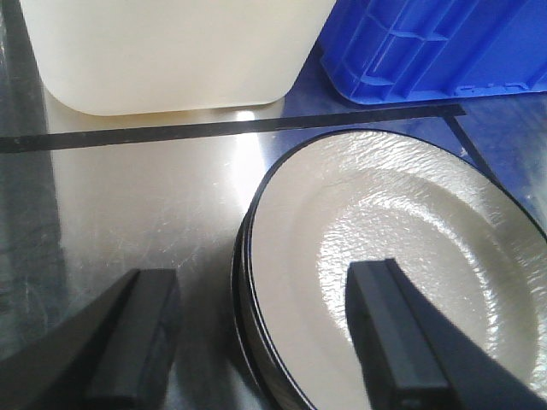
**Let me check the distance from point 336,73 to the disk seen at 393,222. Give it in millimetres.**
197

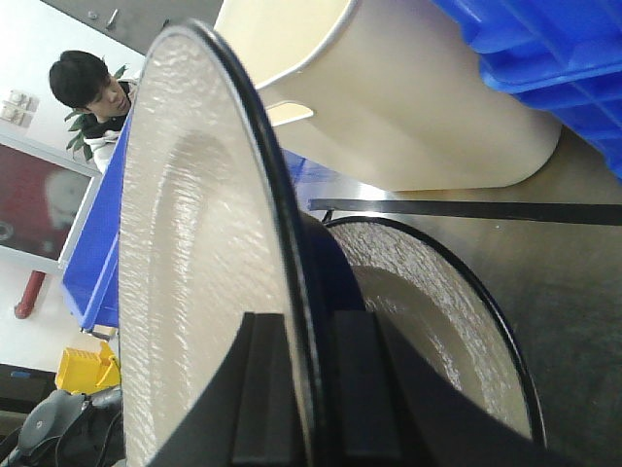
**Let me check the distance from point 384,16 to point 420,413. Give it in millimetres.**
231

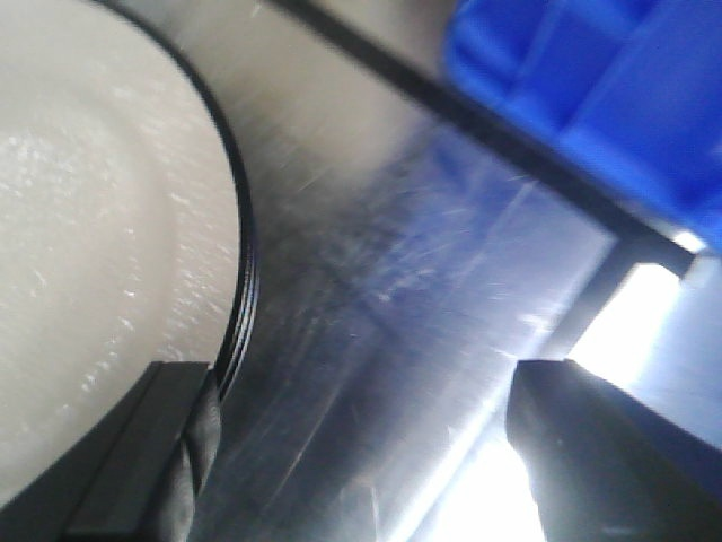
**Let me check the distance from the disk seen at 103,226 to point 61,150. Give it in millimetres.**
39

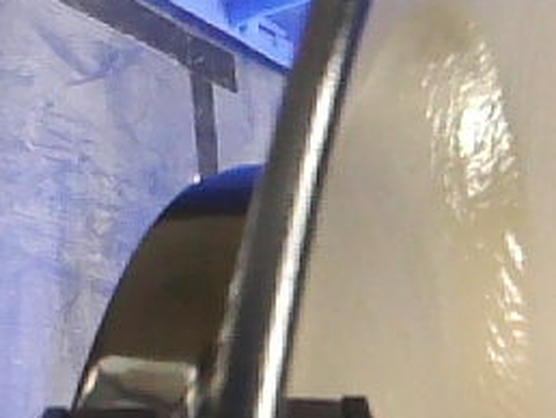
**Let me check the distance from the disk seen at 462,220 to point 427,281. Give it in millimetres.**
18

